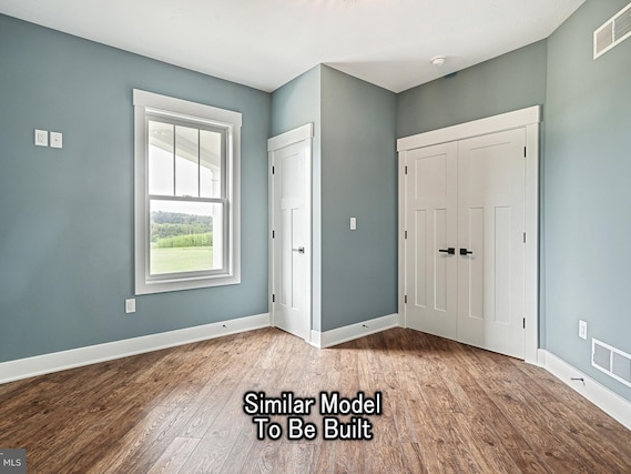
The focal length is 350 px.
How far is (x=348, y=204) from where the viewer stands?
11.8 feet

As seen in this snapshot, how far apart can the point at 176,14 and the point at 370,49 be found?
161 cm

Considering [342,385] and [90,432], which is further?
[342,385]

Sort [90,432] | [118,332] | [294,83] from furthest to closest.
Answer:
1. [294,83]
2. [118,332]
3. [90,432]

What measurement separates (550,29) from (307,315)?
3161mm

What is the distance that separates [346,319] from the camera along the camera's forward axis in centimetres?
359

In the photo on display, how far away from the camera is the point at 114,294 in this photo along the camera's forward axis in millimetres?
3022

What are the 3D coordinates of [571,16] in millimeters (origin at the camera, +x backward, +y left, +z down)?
(-2621, -1858, -1604)

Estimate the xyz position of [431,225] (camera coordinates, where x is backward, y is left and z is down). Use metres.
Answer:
(-3.76, -1.23, -0.12)

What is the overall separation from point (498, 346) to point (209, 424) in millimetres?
2578

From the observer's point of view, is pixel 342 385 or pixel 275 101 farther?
pixel 275 101

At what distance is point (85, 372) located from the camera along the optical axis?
270cm

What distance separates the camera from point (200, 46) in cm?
300

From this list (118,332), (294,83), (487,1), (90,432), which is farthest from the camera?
(294,83)

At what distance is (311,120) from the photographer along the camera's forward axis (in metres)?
3.47

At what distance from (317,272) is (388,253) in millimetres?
1022

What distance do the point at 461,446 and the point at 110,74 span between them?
373 cm

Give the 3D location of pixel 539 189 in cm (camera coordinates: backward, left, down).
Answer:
(-298, -185, -40)

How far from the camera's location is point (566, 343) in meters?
2.71

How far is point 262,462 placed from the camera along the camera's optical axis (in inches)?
67.1

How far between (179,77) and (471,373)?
12.1 ft

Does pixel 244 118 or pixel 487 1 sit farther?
pixel 244 118

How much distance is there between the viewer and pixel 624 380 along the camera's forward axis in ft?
7.01
